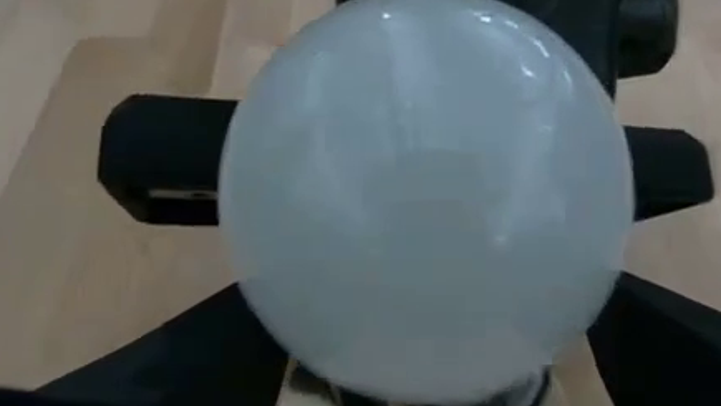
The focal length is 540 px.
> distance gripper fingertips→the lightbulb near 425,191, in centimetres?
4.5 centimetres
